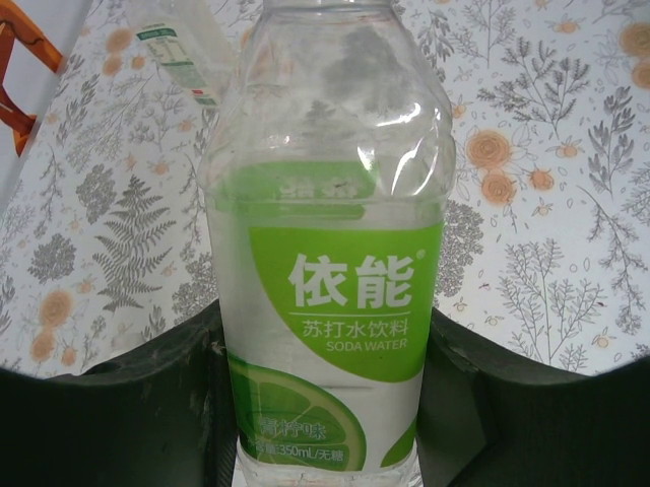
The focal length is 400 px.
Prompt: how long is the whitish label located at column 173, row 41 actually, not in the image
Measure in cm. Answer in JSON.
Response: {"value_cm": 10.8}

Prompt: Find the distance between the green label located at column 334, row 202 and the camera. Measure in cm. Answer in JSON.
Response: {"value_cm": 7.9}

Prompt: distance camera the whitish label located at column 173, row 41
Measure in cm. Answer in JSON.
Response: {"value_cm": 36.4}

